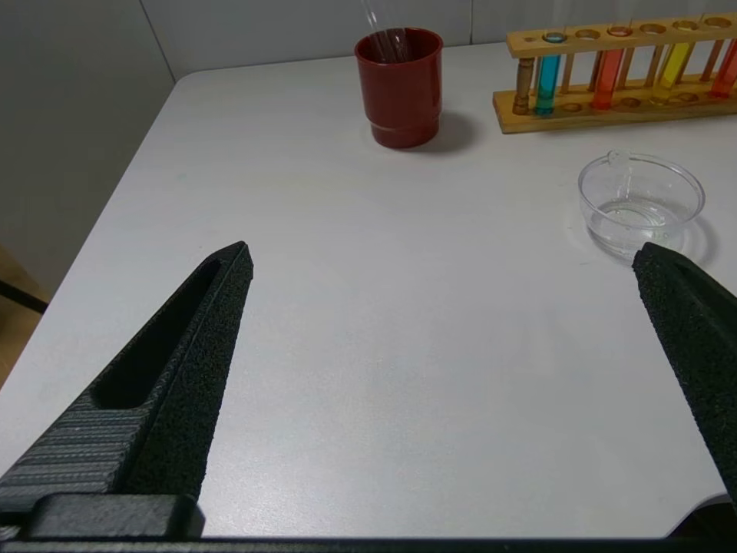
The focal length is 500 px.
Q1. What depth would a depth sensor at the camera report for the counter at pixel (392, 369) in inches? Reply in plain English.
A1. Its depth is about 12.9 inches.

Q2. Which of these is closer to the viewer: the spot at (156, 382) or the spot at (97, 84)? Reply in plain English.
A2. Should be the spot at (156, 382).

Q3. Camera-to-spot at (304, 157) range in inches? Reply in plain English.
A3. The depth is 19.6 inches.

Q4. Find the depth of the spot at (530, 160). Report lengths in inches. Reply in plain English.
A4. Roughly 17.8 inches.

Q5. Range to the spot at (431, 349) in inches? Reply in plain English.
A5. The camera is 13.1 inches from the spot at (431, 349).

Q6. Quick one: depth of the spot at (422, 187) in inches? Reply in plain English.
A6. About 17.5 inches from the camera.

Q7. I need the actual distance from the spot at (530, 160) to the counter at pixel (392, 369), not the on-screen one. Report lengths in inches. Reply in plain English.
A7. About 9.9 inches apart.

